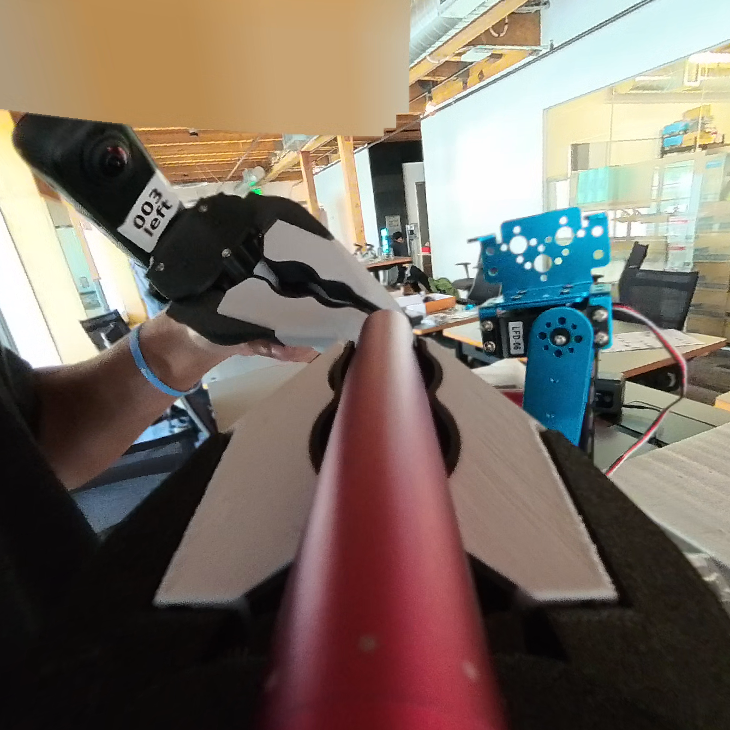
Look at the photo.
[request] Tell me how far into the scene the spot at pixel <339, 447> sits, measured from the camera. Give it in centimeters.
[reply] 7.4 cm
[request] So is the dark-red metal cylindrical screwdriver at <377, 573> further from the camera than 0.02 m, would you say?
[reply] yes
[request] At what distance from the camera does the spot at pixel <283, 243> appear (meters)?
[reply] 0.243 m
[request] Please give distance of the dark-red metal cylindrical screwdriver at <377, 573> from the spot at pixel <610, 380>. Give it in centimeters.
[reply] 74.6 cm
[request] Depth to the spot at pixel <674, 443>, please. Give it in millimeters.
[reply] 579 mm
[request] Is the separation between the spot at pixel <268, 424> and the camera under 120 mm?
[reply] yes
